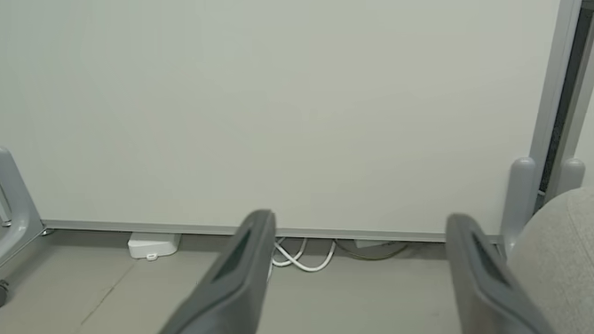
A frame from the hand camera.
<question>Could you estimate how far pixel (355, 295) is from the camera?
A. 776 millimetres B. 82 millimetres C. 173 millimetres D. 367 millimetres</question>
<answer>A</answer>
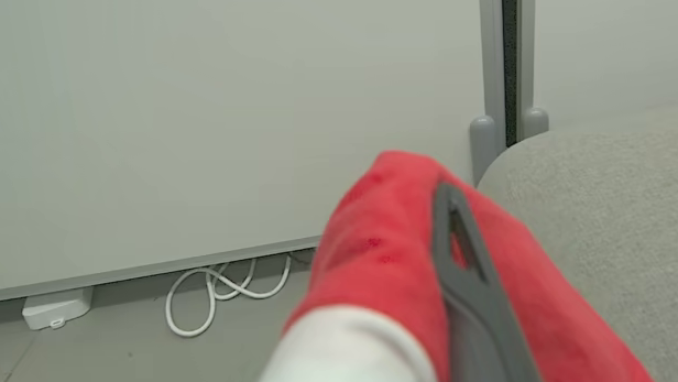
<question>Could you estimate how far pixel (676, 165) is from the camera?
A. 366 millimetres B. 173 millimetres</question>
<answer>A</answer>
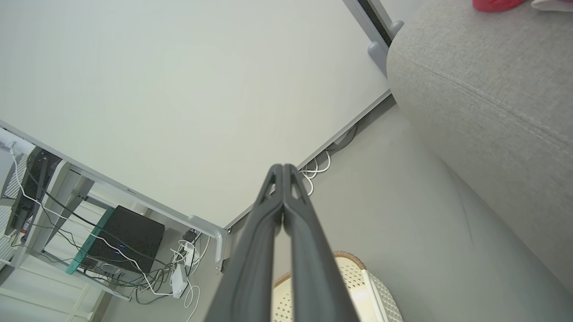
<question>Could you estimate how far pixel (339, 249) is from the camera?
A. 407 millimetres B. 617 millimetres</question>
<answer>B</answer>
